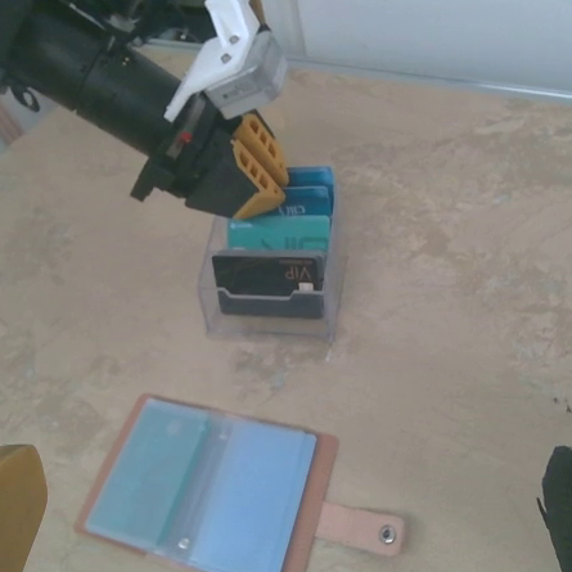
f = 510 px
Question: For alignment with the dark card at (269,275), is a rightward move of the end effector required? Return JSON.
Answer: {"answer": false}

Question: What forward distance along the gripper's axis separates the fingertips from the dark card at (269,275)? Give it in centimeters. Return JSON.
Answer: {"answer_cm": 28.8}

